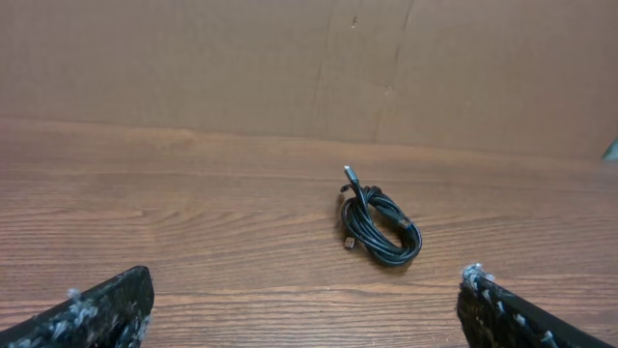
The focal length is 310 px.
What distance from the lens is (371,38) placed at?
57.2 cm

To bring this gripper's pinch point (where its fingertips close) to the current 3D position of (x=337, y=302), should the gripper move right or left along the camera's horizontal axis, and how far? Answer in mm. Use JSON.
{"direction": "right", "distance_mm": 27}

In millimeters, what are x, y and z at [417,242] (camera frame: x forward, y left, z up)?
(367, -126, -79)

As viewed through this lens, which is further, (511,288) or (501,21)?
(501,21)

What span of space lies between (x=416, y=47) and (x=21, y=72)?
673 millimetres

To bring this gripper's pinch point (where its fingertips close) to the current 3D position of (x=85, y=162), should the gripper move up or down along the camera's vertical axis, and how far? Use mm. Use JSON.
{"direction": "up", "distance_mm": 50}

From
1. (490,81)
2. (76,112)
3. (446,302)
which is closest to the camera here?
(446,302)

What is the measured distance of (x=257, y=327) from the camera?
265 millimetres

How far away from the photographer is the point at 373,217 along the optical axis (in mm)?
431

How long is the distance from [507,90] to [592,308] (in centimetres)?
48.4

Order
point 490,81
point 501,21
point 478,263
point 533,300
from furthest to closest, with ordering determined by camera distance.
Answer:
1. point 490,81
2. point 501,21
3. point 478,263
4. point 533,300

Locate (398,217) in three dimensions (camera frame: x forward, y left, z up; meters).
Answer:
(0.397, -0.112, -0.054)

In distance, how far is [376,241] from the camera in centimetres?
35.3

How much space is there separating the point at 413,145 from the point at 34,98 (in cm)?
71.5

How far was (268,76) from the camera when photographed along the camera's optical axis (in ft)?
1.87

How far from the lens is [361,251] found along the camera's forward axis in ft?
1.21

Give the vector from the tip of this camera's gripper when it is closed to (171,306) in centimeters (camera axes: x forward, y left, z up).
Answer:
(17.3, 11.8, -8.0)

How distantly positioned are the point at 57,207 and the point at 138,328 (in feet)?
1.16

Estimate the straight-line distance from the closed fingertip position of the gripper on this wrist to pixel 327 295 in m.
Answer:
0.23

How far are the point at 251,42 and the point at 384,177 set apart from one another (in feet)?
1.07

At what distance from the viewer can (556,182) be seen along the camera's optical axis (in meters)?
0.65

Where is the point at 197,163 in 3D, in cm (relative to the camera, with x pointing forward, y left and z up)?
(48.1, 17.2, 1.7)

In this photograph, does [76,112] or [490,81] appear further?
[490,81]

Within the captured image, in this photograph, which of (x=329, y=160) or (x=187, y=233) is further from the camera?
(x=329, y=160)

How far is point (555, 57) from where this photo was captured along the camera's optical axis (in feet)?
2.18

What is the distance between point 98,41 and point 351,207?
47.3cm

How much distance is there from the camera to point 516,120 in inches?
28.44
